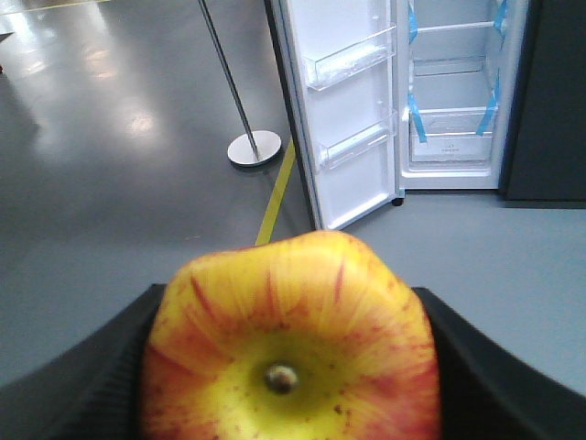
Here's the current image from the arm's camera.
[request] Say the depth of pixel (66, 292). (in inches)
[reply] roughly 69.7 in
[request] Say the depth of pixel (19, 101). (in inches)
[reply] roughly 127.5 in
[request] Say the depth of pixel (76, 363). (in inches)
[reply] roughly 3.2 in
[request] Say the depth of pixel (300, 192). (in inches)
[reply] roughly 76.7 in
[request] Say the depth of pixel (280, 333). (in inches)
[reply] roughly 3.5 in
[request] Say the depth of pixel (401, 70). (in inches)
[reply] roughly 56.0 in
